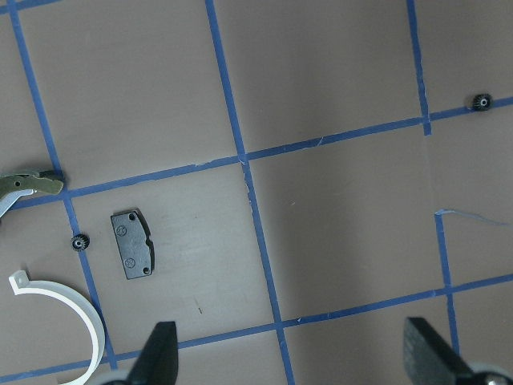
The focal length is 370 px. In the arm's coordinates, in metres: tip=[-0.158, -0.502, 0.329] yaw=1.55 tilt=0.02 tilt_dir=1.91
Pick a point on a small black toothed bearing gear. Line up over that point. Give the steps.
Small black toothed bearing gear: pixel (482, 103)
Spot straight below the gripper: (265, 210)
Error right in the picture ≈ 0.277 m
Error up in the picture ≈ 0.131 m
Picture right, in the arm's axes = (cos(yaw), sin(yaw)) = (cos(1.55), sin(1.55)) = (0.021, 1.000)
Picture up, in the arm's axes = (-sin(yaw), cos(yaw)) = (-1.000, 0.021)
Move = error right * picture right + error up * picture up = 0.277 * (0.021, 1.000) + 0.131 * (-1.000, 0.021) = (-0.125, 0.280) m
New position = tip + move = (-0.158, -0.502) + (-0.125, 0.280) = (-0.283, -0.222) m
Length of the move = sqrt((-0.125)^2 + 0.280^2) = 0.307 m
Lined up before the move (within 0.02 m)? 0.307 >= 0.02, so no
